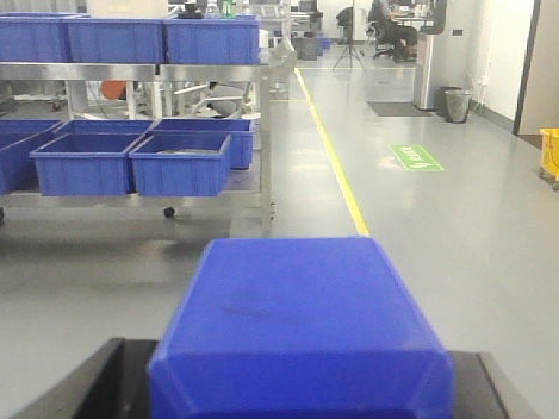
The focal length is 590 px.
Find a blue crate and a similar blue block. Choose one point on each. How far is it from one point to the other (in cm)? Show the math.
Blue crate: pixel (191, 173), depth: about 222.5 cm
Similar blue block: pixel (302, 375), depth: about 8.2 cm
Offset in the image plane: about 48.4 cm
Depth offset = 222.5 - 8.2 = 214.3 cm
Straight-line distance = sqrt(offset in the image plane^2 + depth offset^2) = sqrt(48.4^2 + 214.3^2) = 219.7 cm
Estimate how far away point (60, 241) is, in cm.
286.5
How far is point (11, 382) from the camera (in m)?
1.832
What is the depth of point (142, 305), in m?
2.280
